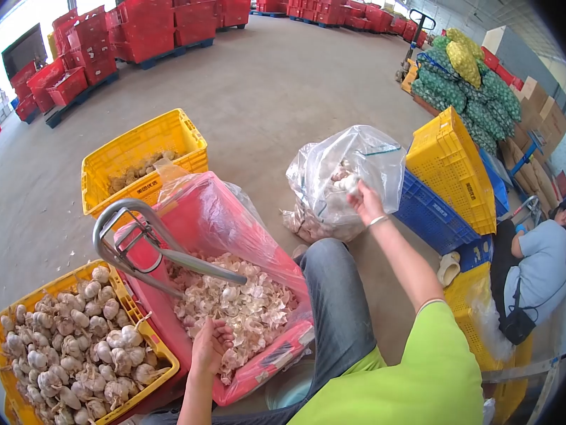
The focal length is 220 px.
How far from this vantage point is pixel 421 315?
0.289m

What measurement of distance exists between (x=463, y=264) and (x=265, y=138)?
1516 mm

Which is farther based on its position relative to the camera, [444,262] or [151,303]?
[444,262]

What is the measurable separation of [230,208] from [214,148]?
0.776 m

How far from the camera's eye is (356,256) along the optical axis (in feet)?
3.307

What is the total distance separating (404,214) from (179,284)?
115.5 cm

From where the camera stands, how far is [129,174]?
96.4 centimetres

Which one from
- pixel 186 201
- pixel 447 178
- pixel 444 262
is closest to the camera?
pixel 186 201

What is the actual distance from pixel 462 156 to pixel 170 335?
1198mm

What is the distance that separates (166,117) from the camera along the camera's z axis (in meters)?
0.916

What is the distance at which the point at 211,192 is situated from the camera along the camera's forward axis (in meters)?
0.690

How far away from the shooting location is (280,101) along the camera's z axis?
61.09 inches

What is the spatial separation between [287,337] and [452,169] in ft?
3.045

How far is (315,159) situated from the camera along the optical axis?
570mm

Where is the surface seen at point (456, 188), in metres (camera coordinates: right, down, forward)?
(0.803, -0.112, 0.764)

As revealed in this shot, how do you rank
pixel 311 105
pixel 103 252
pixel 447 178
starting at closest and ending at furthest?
pixel 103 252, pixel 447 178, pixel 311 105

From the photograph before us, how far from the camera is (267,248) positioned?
0.616 m

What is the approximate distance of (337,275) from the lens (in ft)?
1.369

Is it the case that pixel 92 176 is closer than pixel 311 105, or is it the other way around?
pixel 92 176

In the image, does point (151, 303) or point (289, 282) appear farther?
point (289, 282)

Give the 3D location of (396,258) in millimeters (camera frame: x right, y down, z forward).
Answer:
(234, 92, 395)

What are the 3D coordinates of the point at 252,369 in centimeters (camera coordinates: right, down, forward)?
(-7.3, 40.0, 44.6)

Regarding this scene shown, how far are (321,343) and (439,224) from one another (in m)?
0.940
